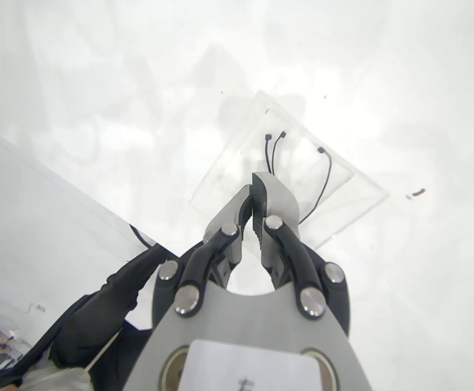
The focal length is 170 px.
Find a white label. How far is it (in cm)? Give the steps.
Pixel: (214, 366)
Edge pixels: (184, 365), (318, 365)
Size in pixels = 318 - 184 = 134 px
True size ≈ 3.6 cm
Depth = focal length × true size / size in pixels = 170 × 3.6 / 134 = 4.6 cm
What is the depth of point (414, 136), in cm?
11.1
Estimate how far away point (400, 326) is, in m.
0.162
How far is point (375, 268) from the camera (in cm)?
14.8
